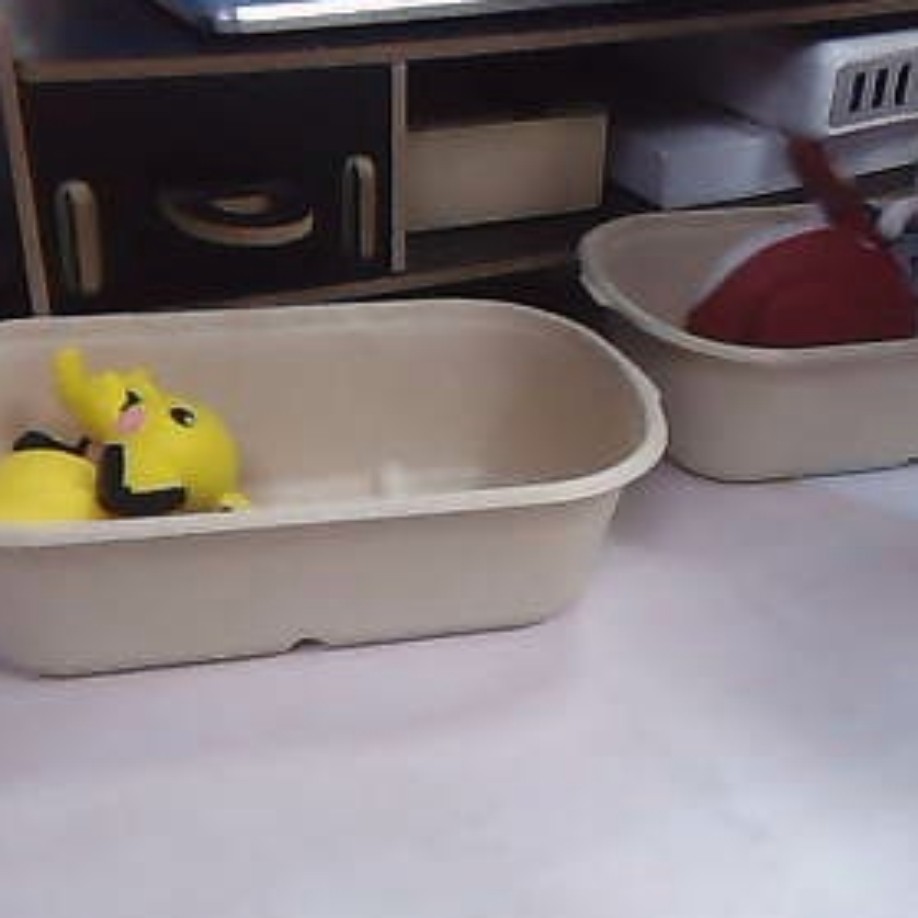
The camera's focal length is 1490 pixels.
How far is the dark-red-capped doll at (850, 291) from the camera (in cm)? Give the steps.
Actual size ≈ 5.0 cm
Opposite edges: (768, 245), (917, 329)
Size in pixels = sqrt((917 - 768)^2 + (329 - 245)^2) = 171 px
Depth = focal length * actual size / size in pixels = 1490 * 5.0 / 171 = 43.6 cm
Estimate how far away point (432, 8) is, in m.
0.401
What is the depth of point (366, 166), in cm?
40.9
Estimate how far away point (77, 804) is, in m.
0.310
